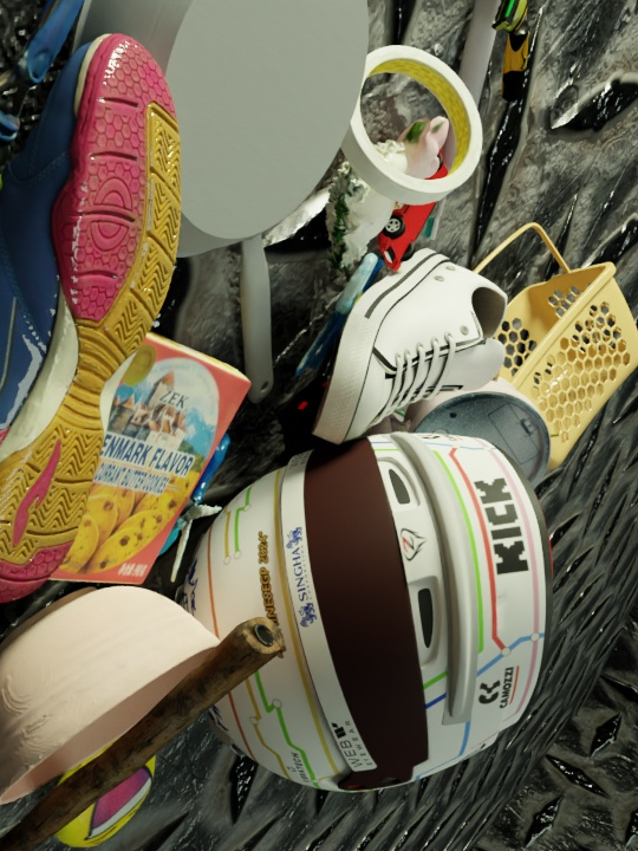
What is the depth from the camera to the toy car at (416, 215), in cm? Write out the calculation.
Edge pixels: (444, 161), (383, 262)
Physical span across the line of sight ≈ 8.2 cm
Apparent span = √((444 − 383)² + (262 − 161)²) = 118 px
Focal length ≈ 1080 px
Distance from the camera = focal length × physical span ÷ apparent span = 1080 × 8.2 ÷ 118 = 75.1 cm
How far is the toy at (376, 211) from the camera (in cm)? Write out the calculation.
Edge pixels: (445, 118), (334, 265)
Physical span across the line of sight ≈ 11.8 cm
Apparent span = √((445 − 334)² + (265 − 118)²) = 184 px
Distance from the camera = focal length × physical span ÷ apparent span = 1080 × 11.8 ÷ 184 = 69.3 cm
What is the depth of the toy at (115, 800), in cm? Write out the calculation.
Edge pixels: (61, 779), (153, 779)
Physical span across the line of sight ≈ 6.7 cm
Apparent span = 153 − 61 = 92 px
Distance from the camera = focal length × physical span ÷ apparent span = 1080 × 6.7 ÷ 92 = 78.7 cm
